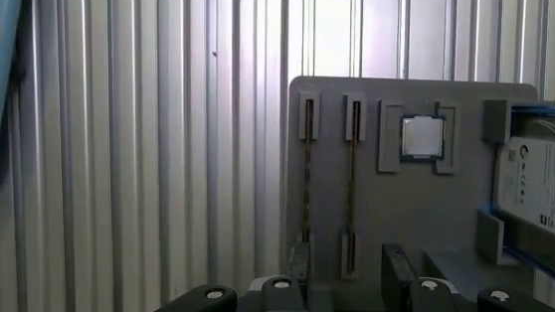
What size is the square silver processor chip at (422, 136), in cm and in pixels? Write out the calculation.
Physical span ≈ 3.3 cm
Edge pixels: (421, 158), (423, 116)
Apparent span = sqrt((423 - 421)^2 + (158 - 116)^2) = 42 px
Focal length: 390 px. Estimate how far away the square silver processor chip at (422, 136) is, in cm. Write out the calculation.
Distance = focal length * physical span / apparent span = 390 * 3.3 / 42 = 30.6 cm
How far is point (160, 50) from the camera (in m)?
0.320
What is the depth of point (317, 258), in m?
0.324
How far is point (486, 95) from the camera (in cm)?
32.2
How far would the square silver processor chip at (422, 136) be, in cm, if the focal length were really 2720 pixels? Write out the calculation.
Distance = focal length * physical span / apparent span = 2720 * 3.3 / 42 = 213.7 cm
